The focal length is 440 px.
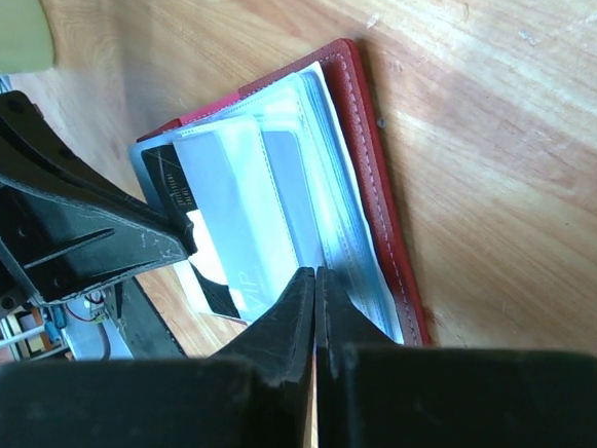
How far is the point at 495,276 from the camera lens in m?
0.111

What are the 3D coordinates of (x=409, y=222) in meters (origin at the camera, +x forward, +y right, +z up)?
(0.128, 0.033, 0.000)

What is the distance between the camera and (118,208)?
206 millimetres

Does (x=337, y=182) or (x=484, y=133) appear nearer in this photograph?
(x=484, y=133)

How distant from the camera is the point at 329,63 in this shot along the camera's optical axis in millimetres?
123

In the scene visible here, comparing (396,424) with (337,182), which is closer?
(396,424)

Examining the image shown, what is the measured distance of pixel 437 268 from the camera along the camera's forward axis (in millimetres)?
125

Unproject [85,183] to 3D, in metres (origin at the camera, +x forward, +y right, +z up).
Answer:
(0.214, -0.101, 0.019)

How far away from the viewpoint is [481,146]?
0.103 metres

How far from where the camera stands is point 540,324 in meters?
0.105

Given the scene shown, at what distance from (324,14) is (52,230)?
0.546 feet

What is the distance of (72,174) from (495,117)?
19.2 cm

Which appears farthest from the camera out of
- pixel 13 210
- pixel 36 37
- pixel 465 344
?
pixel 36 37

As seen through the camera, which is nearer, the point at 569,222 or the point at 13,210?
the point at 569,222

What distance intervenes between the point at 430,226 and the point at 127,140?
23.4cm

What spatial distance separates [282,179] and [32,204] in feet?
0.450

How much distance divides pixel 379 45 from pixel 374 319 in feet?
0.266

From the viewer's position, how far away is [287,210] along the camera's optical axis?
0.495 feet

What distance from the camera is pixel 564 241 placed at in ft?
0.311

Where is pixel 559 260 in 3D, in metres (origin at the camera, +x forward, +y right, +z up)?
(0.097, 0.059, -0.008)

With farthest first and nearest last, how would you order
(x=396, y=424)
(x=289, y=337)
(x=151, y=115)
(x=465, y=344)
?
(x=151, y=115) → (x=465, y=344) → (x=289, y=337) → (x=396, y=424)

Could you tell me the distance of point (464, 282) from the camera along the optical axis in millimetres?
119

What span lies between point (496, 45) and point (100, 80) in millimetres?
280
